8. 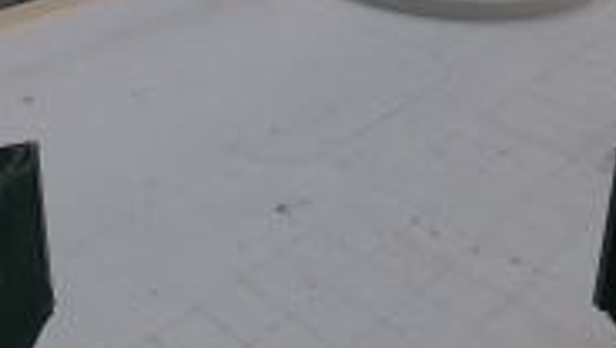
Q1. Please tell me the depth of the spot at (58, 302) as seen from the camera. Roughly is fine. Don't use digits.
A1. ten inches

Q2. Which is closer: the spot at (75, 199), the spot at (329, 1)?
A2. the spot at (75, 199)

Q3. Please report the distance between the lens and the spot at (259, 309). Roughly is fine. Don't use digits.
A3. ten inches

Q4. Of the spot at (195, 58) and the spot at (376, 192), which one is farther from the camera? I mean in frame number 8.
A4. the spot at (195, 58)

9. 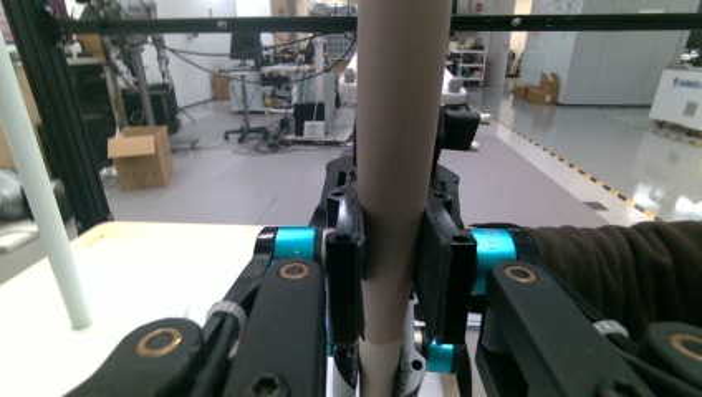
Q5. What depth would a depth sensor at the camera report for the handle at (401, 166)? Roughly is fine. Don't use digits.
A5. three inches

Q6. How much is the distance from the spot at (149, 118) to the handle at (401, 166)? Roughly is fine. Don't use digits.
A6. one hundred forty-seven inches

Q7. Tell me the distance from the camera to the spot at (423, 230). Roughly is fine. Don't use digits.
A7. four inches

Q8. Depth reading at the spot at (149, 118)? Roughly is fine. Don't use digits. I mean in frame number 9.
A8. one hundred twenty-eight inches

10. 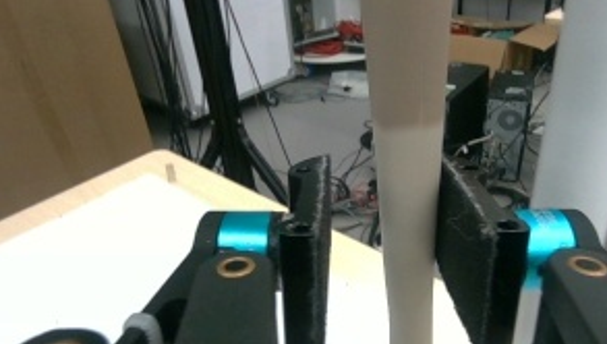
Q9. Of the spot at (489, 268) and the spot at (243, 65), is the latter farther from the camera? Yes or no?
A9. yes

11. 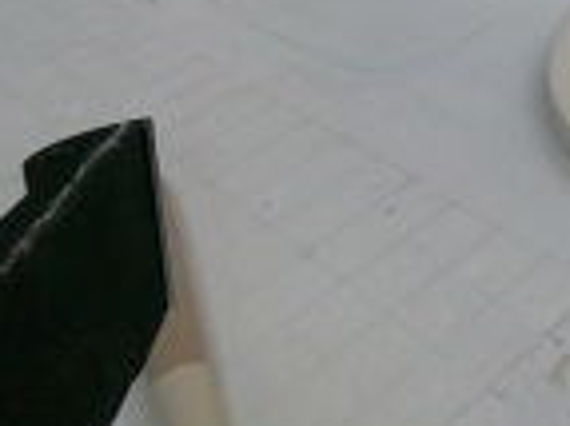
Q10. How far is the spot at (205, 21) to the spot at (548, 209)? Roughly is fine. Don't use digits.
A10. eight inches

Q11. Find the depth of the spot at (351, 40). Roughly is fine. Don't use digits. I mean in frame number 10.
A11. one hundred seventeen inches

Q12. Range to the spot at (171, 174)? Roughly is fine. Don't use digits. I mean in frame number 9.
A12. one hundred three inches

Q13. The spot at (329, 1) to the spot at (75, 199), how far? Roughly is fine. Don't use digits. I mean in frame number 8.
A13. ten inches

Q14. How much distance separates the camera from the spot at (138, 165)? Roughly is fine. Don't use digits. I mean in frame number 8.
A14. twelve inches

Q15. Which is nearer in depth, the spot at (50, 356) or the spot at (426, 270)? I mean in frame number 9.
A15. the spot at (426, 270)

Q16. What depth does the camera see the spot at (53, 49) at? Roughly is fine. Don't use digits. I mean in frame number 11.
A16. seventeen inches

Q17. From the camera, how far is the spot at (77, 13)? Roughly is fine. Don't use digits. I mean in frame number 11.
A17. eighteen inches

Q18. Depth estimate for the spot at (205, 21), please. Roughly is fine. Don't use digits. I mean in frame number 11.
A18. seventeen inches

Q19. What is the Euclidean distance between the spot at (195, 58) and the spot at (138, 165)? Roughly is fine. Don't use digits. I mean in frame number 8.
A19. four inches

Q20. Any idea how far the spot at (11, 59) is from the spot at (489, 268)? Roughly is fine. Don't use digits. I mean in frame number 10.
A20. seventy-seven inches

